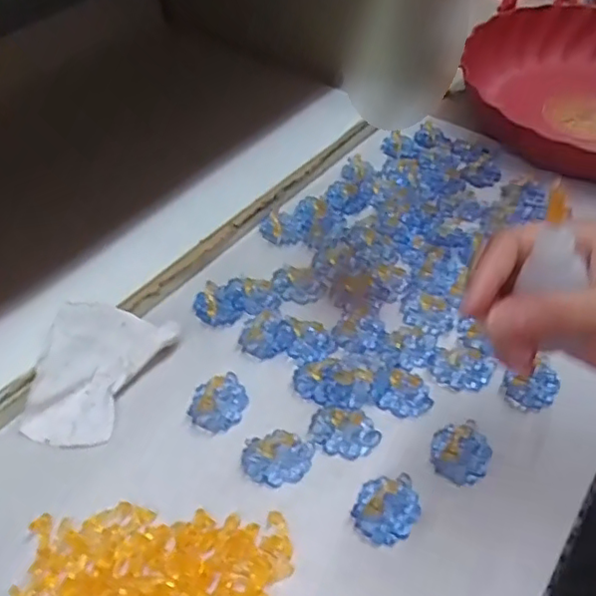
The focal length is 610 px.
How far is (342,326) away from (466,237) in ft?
0.403

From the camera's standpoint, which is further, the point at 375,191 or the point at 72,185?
the point at 72,185

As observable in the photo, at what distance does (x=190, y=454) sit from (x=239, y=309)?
10.4 cm

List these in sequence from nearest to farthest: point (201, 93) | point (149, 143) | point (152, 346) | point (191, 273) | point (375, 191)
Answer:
1. point (152, 346)
2. point (191, 273)
3. point (375, 191)
4. point (201, 93)
5. point (149, 143)

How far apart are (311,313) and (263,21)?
345 mm

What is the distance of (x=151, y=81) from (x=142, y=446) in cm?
58.0

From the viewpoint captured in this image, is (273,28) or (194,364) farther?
(273,28)

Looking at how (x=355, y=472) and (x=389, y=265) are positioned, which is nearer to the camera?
(x=355, y=472)

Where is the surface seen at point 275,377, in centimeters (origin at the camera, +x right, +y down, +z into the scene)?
(-1.3, 4.8, 36.9)

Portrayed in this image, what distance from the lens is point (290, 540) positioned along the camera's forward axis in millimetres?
299

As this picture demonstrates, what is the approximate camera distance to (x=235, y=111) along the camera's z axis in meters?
0.742

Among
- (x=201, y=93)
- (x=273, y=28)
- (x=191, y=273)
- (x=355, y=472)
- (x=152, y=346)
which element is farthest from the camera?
(x=201, y=93)

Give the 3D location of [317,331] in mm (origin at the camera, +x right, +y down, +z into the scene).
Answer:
(12, 21, 385)

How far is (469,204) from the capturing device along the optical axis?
483 millimetres

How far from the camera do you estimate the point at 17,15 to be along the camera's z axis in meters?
0.795

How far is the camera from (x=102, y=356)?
0.367 metres

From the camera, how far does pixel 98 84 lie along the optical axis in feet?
2.731

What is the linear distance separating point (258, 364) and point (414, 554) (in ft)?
0.459

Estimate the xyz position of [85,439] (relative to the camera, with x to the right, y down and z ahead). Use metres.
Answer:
(-0.117, 0.078, 0.338)

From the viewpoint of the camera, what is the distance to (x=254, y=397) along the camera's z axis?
0.359m

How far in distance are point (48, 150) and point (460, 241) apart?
725 millimetres

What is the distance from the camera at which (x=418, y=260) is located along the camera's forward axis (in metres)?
0.429

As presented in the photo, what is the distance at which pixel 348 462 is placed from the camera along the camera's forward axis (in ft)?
1.092
